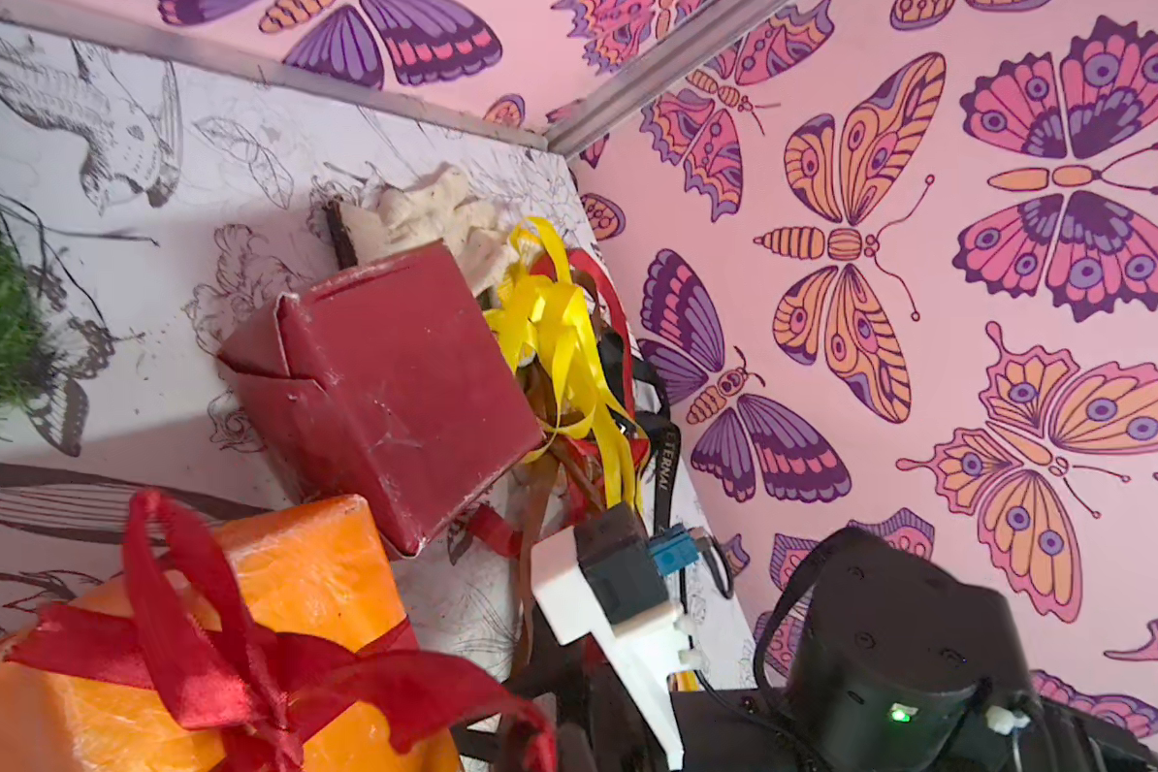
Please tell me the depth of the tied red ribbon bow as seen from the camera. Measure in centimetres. 20.0 cm.
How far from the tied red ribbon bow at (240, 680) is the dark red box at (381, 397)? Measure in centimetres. 15.1 cm.
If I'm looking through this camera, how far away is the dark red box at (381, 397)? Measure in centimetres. 32.7 cm.
